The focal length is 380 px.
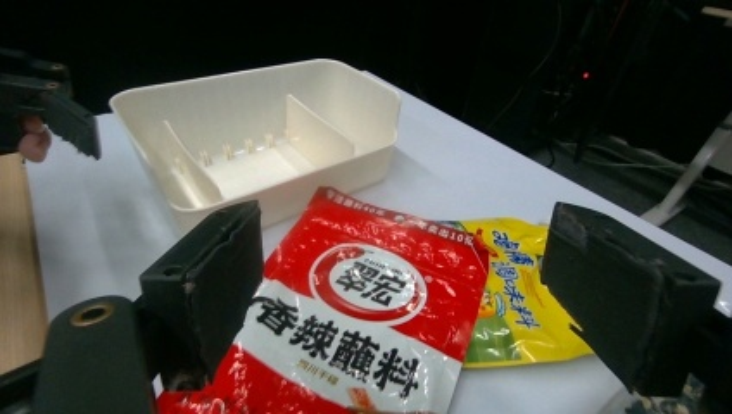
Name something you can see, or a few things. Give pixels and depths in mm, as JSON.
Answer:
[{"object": "red packet", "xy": [363, 302], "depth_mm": 254}]

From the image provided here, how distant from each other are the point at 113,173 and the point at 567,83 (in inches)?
74.01

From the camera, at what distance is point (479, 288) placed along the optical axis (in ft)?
0.881

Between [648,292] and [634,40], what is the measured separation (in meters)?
1.570

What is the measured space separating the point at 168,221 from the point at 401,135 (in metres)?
0.297

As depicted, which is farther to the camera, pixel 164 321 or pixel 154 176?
pixel 154 176

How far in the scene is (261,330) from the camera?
0.234 m

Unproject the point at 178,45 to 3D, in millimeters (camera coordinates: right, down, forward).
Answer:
(-494, -432, 990)

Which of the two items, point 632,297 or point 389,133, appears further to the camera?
point 389,133

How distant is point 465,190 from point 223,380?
29.8 cm

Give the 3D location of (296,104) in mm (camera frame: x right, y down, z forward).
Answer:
(-74, -112, 406)

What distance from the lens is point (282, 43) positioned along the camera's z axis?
3.831ft

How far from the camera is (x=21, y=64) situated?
0.758ft

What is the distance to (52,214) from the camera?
0.328 metres

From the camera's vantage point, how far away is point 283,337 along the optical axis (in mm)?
236

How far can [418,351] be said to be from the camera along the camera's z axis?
0.766 feet

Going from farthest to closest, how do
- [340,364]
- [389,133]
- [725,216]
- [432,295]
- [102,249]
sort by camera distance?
1. [725,216]
2. [389,133]
3. [102,249]
4. [432,295]
5. [340,364]

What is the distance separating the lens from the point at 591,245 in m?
0.080
